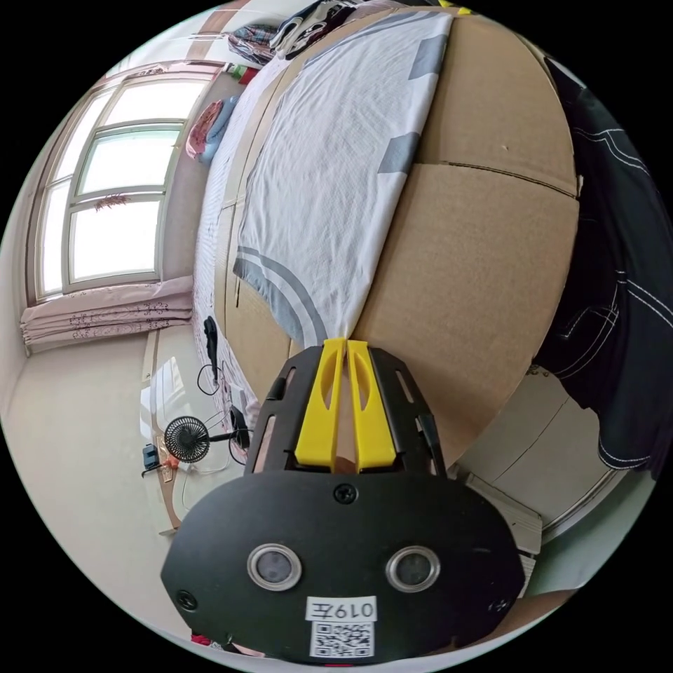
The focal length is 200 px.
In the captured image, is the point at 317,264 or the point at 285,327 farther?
the point at 285,327

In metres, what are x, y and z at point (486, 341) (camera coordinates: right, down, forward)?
(0.112, -0.001, 0.127)

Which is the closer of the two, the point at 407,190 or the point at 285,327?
the point at 407,190

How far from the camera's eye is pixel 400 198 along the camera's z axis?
152 mm

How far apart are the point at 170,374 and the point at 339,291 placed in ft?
7.094

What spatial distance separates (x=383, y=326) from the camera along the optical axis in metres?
0.193

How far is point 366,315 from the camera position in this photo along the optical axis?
8.05 inches

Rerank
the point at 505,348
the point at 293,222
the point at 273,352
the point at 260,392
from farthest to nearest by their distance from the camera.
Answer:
the point at 260,392 → the point at 273,352 → the point at 293,222 → the point at 505,348

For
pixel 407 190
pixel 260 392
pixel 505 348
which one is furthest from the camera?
pixel 260 392

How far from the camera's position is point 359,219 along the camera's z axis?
0.600 feet

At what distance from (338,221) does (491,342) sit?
0.200 metres

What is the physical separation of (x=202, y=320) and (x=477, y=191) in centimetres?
191.4

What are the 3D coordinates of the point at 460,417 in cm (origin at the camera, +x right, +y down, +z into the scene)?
(10.5, 6.6, 14.5)

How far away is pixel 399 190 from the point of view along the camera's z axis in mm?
145

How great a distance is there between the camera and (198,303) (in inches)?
65.59

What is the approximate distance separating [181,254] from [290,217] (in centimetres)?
271.1

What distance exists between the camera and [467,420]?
0.141 meters

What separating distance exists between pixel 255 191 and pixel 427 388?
0.539 meters

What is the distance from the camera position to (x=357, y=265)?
19.6 centimetres

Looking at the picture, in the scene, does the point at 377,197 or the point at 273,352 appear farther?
the point at 273,352

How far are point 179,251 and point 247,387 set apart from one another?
2.493m

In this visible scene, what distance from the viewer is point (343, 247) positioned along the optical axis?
0.207 metres

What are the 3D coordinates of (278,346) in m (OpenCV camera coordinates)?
(-0.120, 0.009, 0.374)
